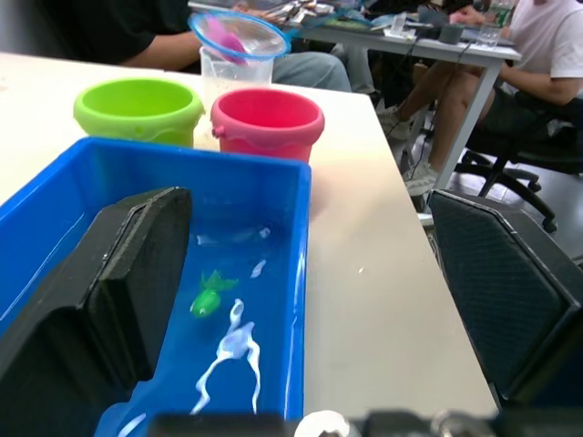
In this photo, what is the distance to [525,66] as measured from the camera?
48.91 inches

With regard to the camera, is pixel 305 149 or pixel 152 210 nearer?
pixel 152 210

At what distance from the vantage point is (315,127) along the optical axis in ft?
1.10

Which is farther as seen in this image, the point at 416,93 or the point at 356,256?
the point at 416,93

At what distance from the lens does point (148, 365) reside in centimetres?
6.9

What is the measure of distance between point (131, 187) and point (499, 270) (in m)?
0.31

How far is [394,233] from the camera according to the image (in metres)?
0.37

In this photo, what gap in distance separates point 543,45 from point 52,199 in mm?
1498

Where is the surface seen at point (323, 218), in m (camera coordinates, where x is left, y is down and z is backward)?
(-0.036, 0.001, -0.372)

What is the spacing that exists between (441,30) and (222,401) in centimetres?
126.2

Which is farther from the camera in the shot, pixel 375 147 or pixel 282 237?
pixel 375 147

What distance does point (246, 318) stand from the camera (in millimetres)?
242

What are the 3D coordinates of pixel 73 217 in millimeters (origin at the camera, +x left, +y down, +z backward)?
(171, -1, -282)

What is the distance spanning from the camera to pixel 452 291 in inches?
3.54

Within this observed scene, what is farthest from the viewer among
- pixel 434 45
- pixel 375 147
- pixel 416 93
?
pixel 416 93

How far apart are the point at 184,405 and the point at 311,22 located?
1180 millimetres

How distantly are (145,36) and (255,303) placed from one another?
95.4 cm

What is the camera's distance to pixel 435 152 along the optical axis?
1453 mm

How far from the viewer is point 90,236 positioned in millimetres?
65

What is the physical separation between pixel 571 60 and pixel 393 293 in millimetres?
1310

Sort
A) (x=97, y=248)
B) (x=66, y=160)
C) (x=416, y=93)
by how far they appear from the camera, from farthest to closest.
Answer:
(x=416, y=93) → (x=66, y=160) → (x=97, y=248)

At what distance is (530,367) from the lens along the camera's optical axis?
63 millimetres

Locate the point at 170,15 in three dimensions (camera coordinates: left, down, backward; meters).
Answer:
(0.346, -0.595, -1.042)
